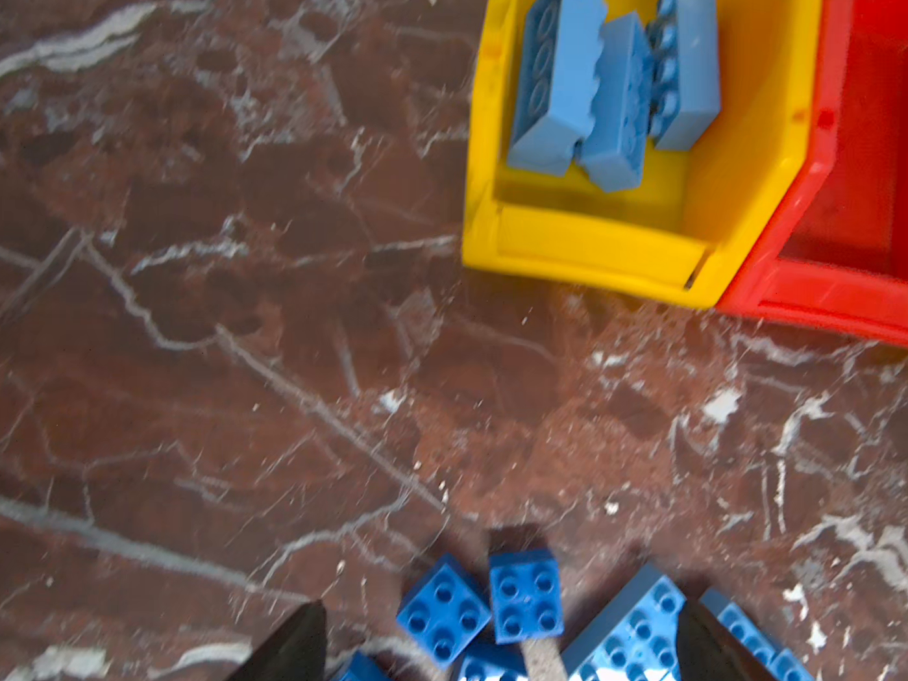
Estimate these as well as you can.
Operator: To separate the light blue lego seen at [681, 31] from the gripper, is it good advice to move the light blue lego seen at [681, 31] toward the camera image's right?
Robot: Yes.
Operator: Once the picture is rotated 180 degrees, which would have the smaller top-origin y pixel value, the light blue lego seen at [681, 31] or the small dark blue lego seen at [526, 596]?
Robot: The small dark blue lego.
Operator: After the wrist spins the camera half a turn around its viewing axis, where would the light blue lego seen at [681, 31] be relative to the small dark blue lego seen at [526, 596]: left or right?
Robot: Left.
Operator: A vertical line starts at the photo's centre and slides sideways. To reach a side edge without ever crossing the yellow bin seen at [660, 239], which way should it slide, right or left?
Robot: Left.
